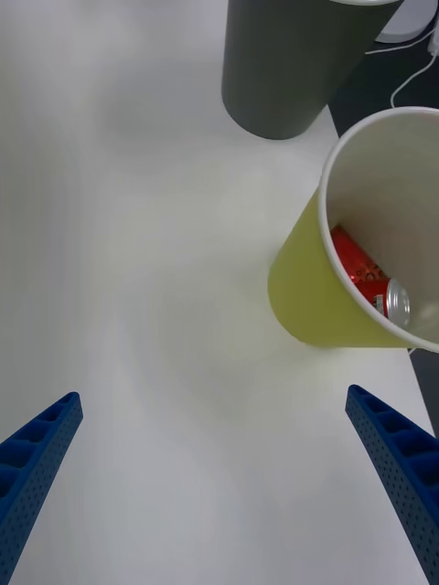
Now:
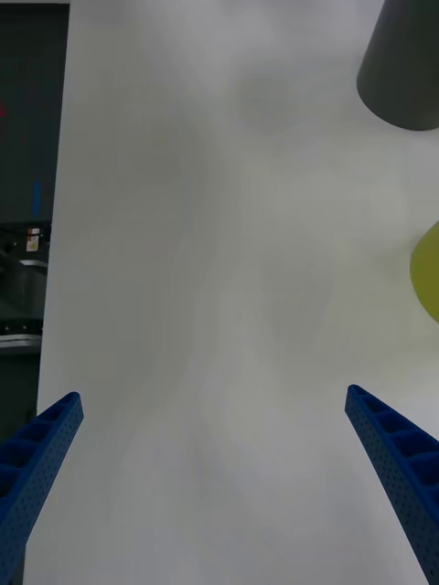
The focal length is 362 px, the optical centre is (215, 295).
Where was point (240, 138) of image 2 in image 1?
[102, 165]
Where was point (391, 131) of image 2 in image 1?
[254, 140]
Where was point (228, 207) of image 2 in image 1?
[93, 244]
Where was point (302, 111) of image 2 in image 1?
[165, 127]
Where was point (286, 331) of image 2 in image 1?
[154, 359]
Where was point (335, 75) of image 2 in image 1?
[199, 81]
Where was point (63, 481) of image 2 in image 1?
out of view
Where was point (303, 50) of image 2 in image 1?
[166, 54]
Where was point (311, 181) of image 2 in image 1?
[175, 204]
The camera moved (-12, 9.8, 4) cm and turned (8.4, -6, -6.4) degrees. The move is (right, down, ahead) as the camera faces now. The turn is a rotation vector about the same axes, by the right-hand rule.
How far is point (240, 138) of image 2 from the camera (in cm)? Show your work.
In image 1: (102, 165)
Lens distortion: small
Corrected for the turn = (102, 165) rotated by (-8.4, 6, 6.4) degrees = (157, 216)
Shift in x = 157 - 240 = -83 px
Pixels from centre = 157 - 215 = -58 px
Depth = (focal length · move right - pixels from centre · move ahead) / shift = (362 · (-12) - (-58) · 4) / (-83) = (-4344 - (-232)) / (-83) = -4112 / (-83) = 49.5 cm
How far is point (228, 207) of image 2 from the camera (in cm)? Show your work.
In image 1: (93, 244)
Lens distortion: small
Corrected for the turn = (93, 244) rotated by (-8.4, 6, 6.4) degrees = (138, 287)
Shift in x = 138 - 228 = -90 px
Pixels from centre = 138 - 215 = -77 px
Depth = (focal length · move right - pixels from centre · move ahead) / shift = (362 · (-12) - (-77) · 4) / (-90) = (-4344 - (-308)) / (-90) = -4036 / (-90) = 44.8 cm
